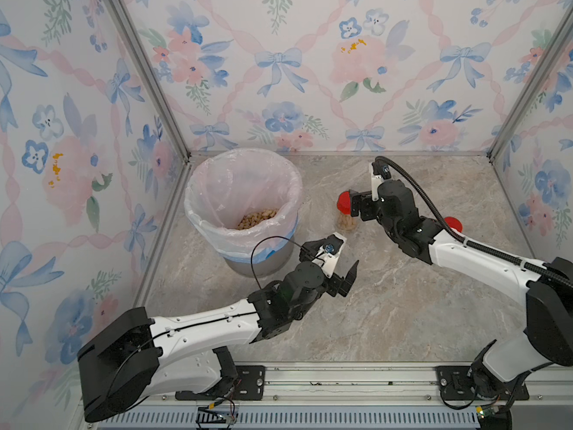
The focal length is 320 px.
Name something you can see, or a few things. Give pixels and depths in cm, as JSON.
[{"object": "aluminium base rail", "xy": [323, 396], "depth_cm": 74.8}]
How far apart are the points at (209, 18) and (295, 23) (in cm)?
23.5
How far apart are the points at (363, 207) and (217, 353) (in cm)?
44.1
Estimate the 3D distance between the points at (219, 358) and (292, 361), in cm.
21.1
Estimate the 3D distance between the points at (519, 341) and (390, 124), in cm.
80.4
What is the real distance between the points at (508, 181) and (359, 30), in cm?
77.3
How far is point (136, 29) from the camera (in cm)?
90.2
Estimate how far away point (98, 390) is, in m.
0.423
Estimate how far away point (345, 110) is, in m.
1.127
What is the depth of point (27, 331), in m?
0.597
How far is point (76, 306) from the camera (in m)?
0.721
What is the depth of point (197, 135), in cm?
120.2
